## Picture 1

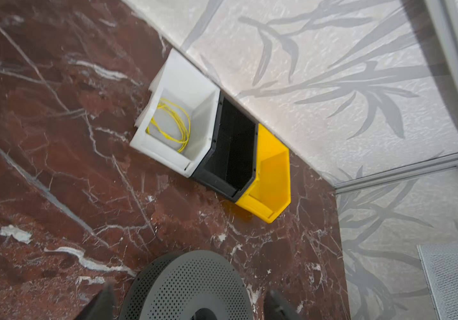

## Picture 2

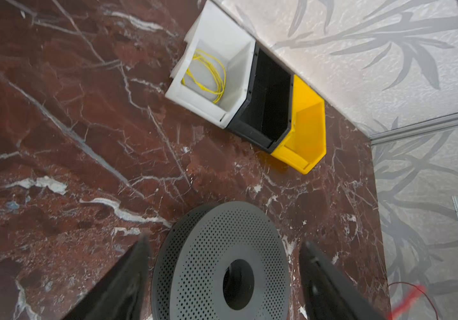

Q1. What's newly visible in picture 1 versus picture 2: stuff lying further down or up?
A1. up

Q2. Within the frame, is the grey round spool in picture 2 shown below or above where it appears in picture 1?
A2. above

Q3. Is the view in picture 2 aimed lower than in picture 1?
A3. yes

